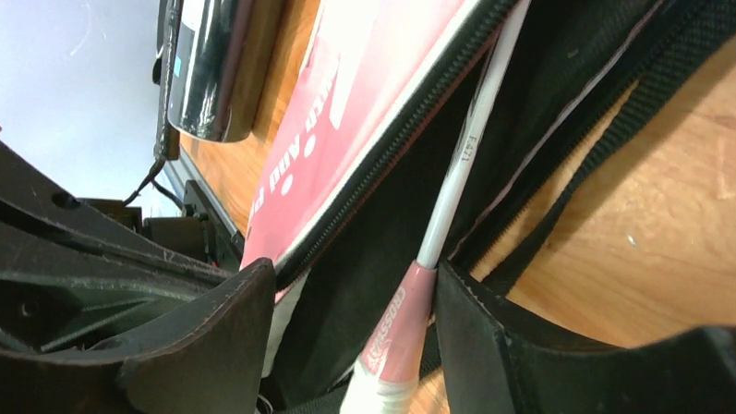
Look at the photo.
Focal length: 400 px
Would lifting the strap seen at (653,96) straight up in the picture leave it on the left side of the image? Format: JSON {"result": "no"}
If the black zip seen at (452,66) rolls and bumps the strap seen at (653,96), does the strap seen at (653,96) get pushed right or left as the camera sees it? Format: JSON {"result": "right"}
